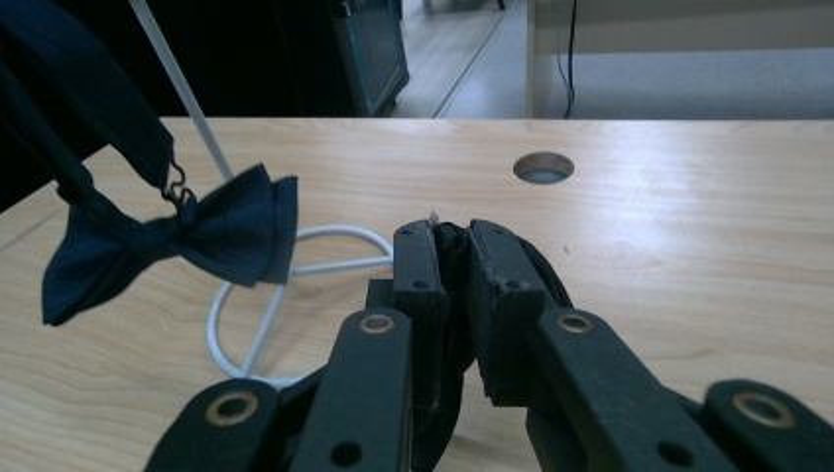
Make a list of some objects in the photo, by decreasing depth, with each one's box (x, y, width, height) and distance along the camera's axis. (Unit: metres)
- black cabinet: [0, 0, 409, 210]; 1.331 m
- white cable: [130, 0, 104, 181]; 0.208 m
- navy blue bow tie: [0, 0, 297, 324]; 0.184 m

